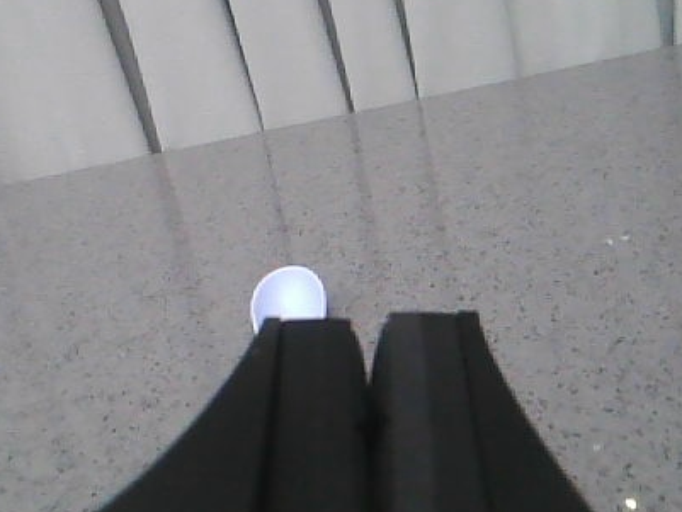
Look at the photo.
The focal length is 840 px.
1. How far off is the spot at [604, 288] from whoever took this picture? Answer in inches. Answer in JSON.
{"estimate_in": 15.4}
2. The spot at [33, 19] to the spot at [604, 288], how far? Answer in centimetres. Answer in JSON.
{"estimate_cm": 54.2}
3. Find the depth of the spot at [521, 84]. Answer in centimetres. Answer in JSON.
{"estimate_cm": 71.8}
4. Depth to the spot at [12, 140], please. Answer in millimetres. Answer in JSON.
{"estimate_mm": 765}
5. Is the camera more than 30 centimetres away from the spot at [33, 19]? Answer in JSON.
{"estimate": true}
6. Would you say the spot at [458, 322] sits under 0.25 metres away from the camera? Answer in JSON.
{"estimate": true}
